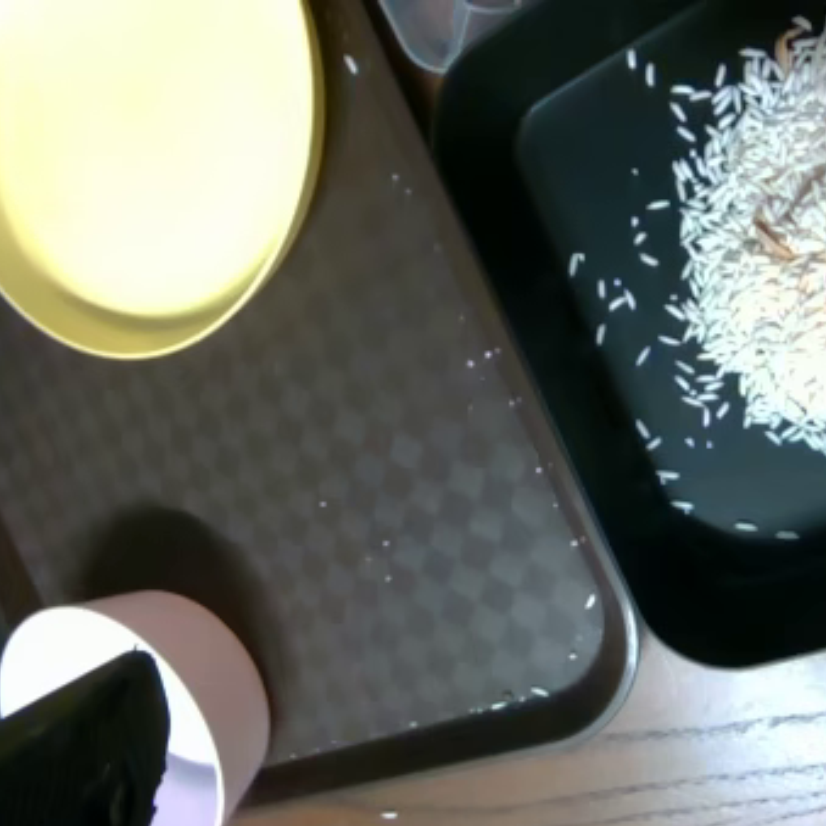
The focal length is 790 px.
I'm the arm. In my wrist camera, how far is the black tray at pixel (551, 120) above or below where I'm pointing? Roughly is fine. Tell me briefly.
About 58 millimetres up.
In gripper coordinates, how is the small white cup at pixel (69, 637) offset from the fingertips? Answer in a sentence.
The hand-frame displacement from the fingertips to the small white cup at pixel (69, 637) is 176 millimetres to the left, 133 millimetres down and 180 millimetres forward.
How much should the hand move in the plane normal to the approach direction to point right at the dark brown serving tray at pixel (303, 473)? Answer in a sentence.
Aligning the claw with the dark brown serving tray at pixel (303, 473) in the end effector's frame takes 80 millimetres to the left and 71 millimetres down.
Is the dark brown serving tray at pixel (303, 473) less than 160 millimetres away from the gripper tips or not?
Nope.
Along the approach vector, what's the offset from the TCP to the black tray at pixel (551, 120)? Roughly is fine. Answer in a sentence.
The black tray at pixel (551, 120) is 194 millimetres ahead.
